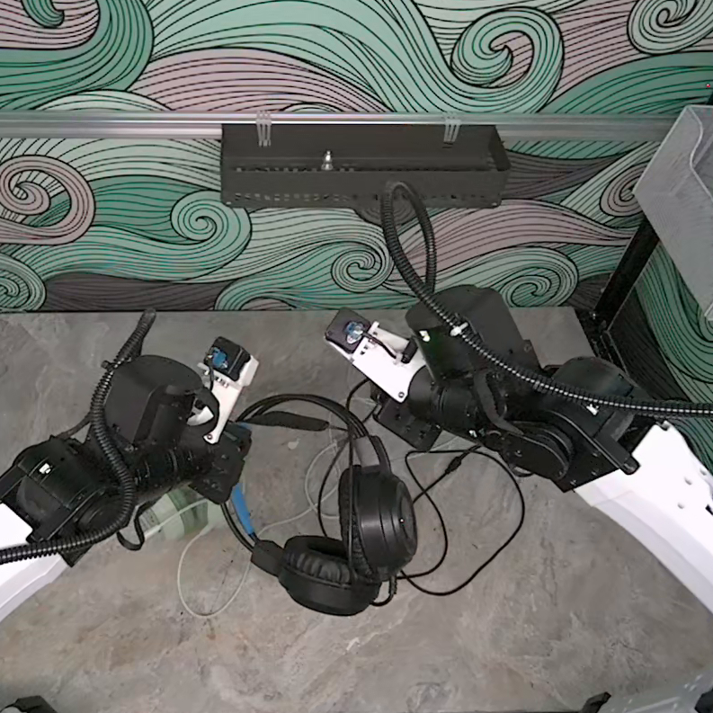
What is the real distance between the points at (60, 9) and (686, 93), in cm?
90.8
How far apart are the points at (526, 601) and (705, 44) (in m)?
0.811
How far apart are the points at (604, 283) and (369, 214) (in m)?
0.486
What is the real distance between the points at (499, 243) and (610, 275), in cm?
23.8
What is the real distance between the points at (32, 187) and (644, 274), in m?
1.083
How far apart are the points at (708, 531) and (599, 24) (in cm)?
76.8
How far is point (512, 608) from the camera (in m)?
0.886
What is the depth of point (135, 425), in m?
0.495
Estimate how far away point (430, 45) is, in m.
0.913
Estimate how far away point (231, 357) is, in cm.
59.8
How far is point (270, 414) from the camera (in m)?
0.700
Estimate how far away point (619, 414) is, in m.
0.433
